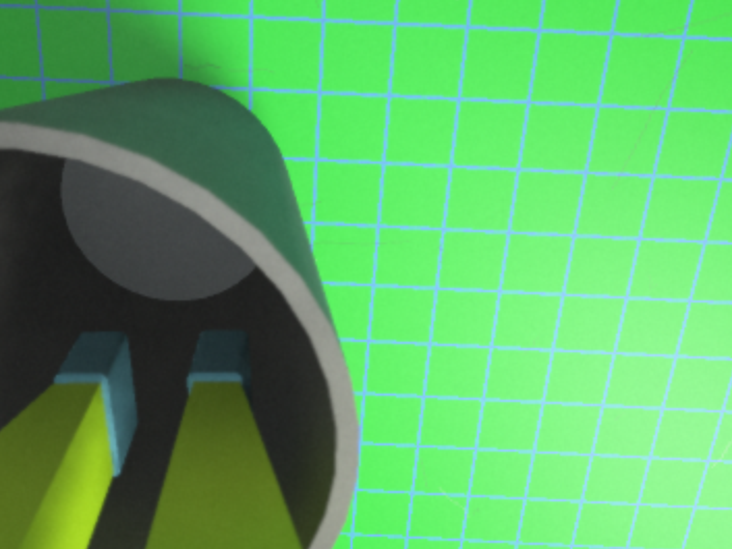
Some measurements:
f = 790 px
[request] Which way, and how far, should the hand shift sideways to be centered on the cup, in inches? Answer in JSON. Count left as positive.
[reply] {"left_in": 1.7}
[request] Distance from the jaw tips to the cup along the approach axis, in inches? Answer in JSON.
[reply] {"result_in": 1.2}
